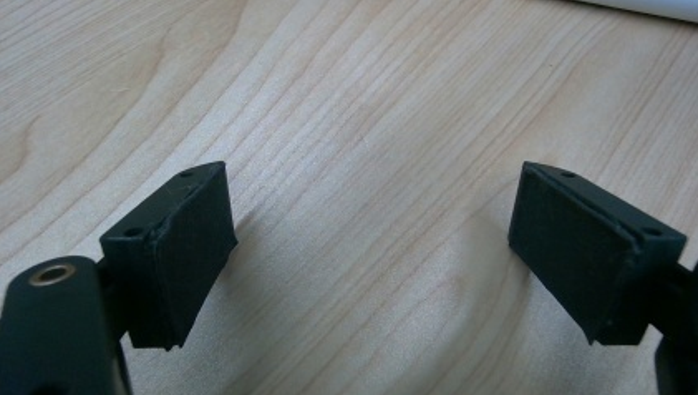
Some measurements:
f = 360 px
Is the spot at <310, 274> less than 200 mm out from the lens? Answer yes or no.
Yes
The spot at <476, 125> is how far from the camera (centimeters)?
It's 11.8 cm away.
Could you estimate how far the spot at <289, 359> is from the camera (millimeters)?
Estimated at 89 mm.
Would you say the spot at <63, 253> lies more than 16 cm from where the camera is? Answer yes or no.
No
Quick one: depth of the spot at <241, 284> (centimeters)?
Depth: 9.6 cm.
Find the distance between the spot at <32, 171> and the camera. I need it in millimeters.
The spot at <32, 171> sits about 109 mm away.
